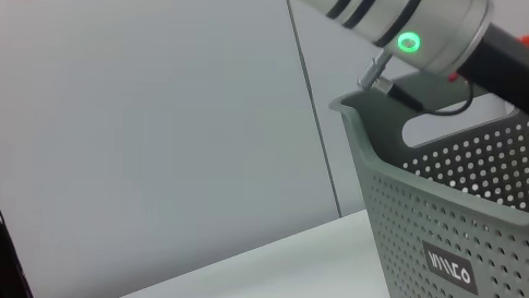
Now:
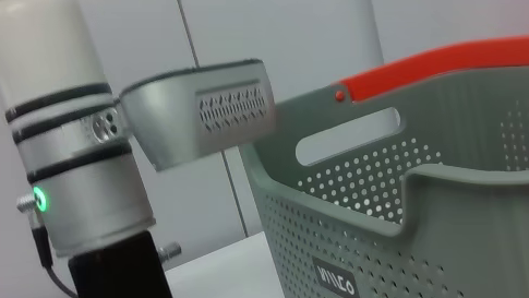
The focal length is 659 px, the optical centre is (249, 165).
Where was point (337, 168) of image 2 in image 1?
[445, 151]
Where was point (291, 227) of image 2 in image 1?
[400, 210]
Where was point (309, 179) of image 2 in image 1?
[415, 161]
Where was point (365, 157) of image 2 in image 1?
[476, 140]
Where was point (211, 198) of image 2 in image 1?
[306, 176]
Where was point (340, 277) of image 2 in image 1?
[455, 265]
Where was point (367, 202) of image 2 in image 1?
[475, 187]
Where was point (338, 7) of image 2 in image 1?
out of view
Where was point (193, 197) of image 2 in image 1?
[289, 174]
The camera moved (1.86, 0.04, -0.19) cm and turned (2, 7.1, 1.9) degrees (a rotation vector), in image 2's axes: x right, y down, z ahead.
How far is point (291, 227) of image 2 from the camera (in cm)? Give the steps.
In image 1: (400, 210)
Lens distortion: small
Without the rotation = (400, 210) rotated by (-2, -7.1, -1.9) degrees = (318, 228)
Disparity in x = 318 - 291 = 27 px
Pixels from centre = 318 - 249 = 69 px
Depth = (focal length × move right - pixels from centre × move ahead) / disparity = (659 × 1.86 - 69 × (-0.19)) / 27 = (1225.74 - (-13.11)) / 27 = 1238.85 / 27 = 45.9 cm
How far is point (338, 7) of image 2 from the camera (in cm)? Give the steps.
In image 1: out of view, so can't triangulate
Depth ≈ 85.0 cm
